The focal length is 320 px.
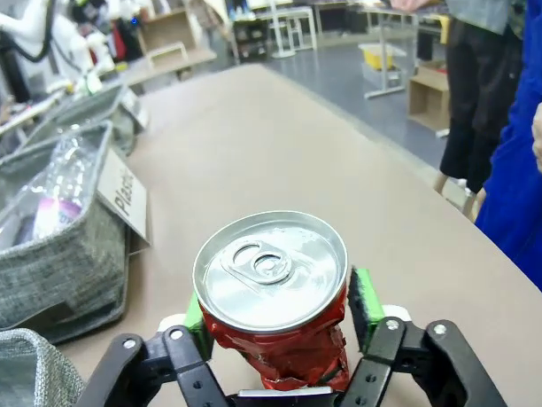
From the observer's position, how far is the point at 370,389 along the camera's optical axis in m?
0.076

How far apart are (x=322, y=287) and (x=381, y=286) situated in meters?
0.154

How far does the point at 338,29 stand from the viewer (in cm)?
491.3

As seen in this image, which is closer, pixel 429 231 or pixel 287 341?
pixel 287 341

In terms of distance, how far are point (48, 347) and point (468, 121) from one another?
4.175 ft

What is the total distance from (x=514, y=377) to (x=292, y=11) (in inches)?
203.97

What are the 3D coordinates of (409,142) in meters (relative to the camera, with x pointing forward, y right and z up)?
(2.066, 0.954, 0.426)

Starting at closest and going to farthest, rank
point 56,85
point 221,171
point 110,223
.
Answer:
point 110,223
point 221,171
point 56,85

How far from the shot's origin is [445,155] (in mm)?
1238

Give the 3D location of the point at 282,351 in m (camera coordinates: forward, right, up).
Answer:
(0.100, 0.004, -0.049)

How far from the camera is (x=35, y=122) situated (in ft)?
5.893

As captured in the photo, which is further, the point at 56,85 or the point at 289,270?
the point at 56,85

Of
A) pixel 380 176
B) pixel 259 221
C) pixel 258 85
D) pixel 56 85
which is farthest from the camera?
pixel 56 85

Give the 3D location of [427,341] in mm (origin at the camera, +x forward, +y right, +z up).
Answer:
(93, 52, -46)

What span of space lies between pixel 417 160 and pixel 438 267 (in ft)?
6.089

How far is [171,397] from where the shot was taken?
18.4cm

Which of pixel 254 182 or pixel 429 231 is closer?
pixel 429 231

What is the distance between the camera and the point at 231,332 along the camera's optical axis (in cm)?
9.5

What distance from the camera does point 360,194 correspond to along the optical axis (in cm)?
32.6

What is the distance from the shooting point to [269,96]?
0.621m

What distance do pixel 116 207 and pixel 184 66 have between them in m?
1.750

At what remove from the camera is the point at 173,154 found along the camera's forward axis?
48.3cm

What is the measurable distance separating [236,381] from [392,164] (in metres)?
0.289
